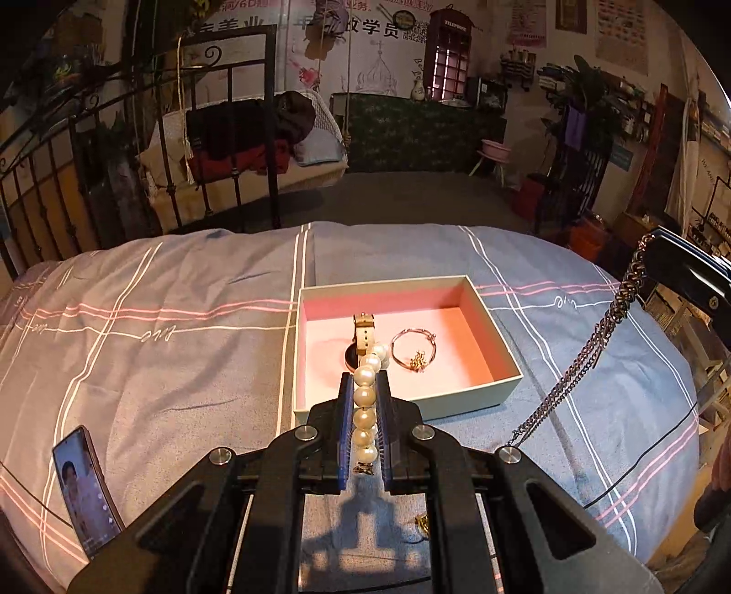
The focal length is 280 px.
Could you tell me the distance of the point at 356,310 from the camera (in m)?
0.334

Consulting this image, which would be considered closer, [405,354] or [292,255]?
[405,354]

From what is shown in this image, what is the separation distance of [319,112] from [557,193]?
1814 mm

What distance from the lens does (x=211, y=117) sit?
3.574 ft

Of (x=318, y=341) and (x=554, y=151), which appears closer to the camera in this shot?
(x=318, y=341)

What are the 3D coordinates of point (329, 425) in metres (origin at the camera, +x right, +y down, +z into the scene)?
(-0.012, 0.039, 0.087)

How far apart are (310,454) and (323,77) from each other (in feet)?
9.257

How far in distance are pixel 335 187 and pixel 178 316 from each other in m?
1.950

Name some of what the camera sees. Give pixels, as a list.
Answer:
- pearl bracelet (365, 402)

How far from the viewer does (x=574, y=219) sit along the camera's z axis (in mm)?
1861

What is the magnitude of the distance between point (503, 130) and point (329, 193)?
2.267 m

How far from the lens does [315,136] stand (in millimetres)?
1381

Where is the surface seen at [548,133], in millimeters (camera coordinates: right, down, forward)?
(1689, -1604, 1797)

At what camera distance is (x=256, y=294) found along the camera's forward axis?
0.364 metres

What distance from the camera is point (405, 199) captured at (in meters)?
1.921

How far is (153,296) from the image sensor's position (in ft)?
1.127

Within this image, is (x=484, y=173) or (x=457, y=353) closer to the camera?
(x=457, y=353)

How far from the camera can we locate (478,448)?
0.713 ft
